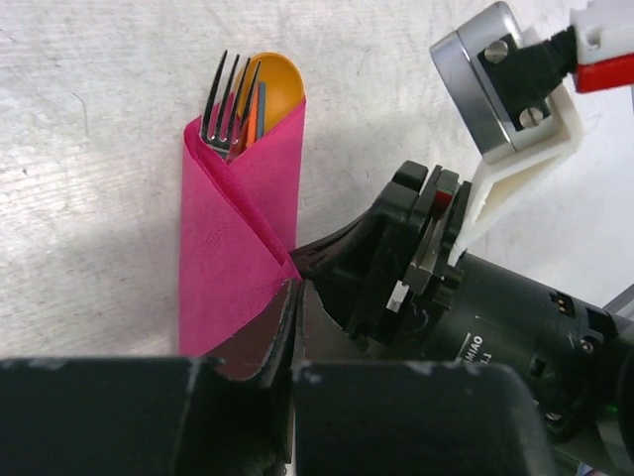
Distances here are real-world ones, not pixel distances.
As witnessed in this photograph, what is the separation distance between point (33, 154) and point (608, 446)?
9.86 inches

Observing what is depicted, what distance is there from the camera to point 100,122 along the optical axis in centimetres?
19.1

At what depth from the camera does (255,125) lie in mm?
225

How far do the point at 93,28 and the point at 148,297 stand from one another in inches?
5.35

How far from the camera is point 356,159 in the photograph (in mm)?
266

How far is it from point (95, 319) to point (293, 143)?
14.4 cm

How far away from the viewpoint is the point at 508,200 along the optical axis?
10.9cm

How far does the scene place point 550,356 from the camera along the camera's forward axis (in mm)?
128

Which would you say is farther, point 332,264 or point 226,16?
point 226,16

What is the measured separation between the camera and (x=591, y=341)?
129 millimetres

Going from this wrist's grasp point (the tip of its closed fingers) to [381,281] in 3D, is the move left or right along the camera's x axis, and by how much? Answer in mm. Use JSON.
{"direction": "right", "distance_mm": 28}

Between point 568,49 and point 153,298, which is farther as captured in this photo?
point 153,298

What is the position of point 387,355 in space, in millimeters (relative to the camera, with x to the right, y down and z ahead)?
(26, 40, 139)

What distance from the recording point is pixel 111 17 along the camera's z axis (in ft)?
0.626

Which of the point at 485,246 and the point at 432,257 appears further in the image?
the point at 485,246

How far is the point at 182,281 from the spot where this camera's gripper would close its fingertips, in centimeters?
8.5

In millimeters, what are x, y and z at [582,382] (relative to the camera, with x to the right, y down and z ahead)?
(88, 46, 126)

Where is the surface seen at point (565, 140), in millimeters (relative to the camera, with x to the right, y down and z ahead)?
(66, -27, 101)

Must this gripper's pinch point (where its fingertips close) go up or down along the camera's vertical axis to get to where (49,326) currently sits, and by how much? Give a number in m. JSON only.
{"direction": "down", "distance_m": 0.023}

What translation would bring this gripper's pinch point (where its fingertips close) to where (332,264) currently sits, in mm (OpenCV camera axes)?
(11, -9, -6)

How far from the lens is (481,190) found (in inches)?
4.44

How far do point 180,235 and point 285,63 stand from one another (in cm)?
11.5

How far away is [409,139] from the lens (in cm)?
28.9

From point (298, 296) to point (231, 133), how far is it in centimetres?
13.2

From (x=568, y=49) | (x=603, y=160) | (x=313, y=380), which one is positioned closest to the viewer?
(x=313, y=380)

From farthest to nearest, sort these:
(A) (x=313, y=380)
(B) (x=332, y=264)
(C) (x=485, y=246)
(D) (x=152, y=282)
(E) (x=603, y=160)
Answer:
(E) (x=603, y=160) → (C) (x=485, y=246) → (D) (x=152, y=282) → (B) (x=332, y=264) → (A) (x=313, y=380)
